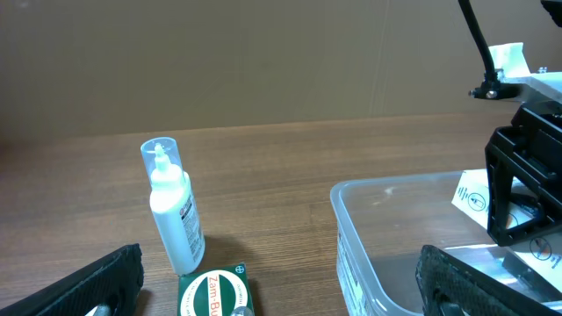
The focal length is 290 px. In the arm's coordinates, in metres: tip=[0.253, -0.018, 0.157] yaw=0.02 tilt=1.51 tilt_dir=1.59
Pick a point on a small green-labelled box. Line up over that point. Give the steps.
Small green-labelled box: pixel (213, 293)
Where the gripper would land: below the picture
Offset right in the picture ≈ -0.061 m
Offset up in the picture ≈ 0.086 m
Picture right, in the arm's axes = (cos(yaw), sin(yaw)) = (cos(0.02), sin(0.02)) = (1.000, 0.020)
Picture up, in the arm's axes = (-sin(yaw), cos(yaw)) = (-0.020, 1.000)
Move = offset right × picture right + offset up × picture up = -0.061 × (1.000, 0.020) + 0.086 × (-0.020, 1.000) = (-0.063, 0.085) m
New position = tip + move = (0.253, -0.018) + (-0.063, 0.085) = (0.190, 0.067) m
Distance to move = √((-0.063)² + 0.085²) = 0.106 m
Lined up before the move (within 0.02 m)? 0.106 ≥ 0.02, so no
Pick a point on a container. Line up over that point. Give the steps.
Container: pixel (397, 214)
Where the gripper would land: below the picture
Offset right in the picture ≈ 0.118 m
Offset up in the picture ≈ 0.165 m
Picture right, in the arm's axes = (cos(yaw), sin(yaw)) = (cos(0.02), sin(0.02)) = (1.000, 0.020)
Picture up, in the arm's axes = (-sin(yaw), cos(yaw)) = (-0.020, 1.000)
Move = offset right × picture right + offset up × picture up = 0.118 × (1.000, 0.020) + 0.165 × (-0.020, 1.000) = (0.115, 0.167) m
New position = tip + move = (0.253, -0.018) + (0.115, 0.167) = (0.368, 0.149) m
Distance to move = √(0.115² + 0.167²) = 0.203 m
Lined up before the move (within 0.02 m)? 0.203 ≥ 0.02, so no
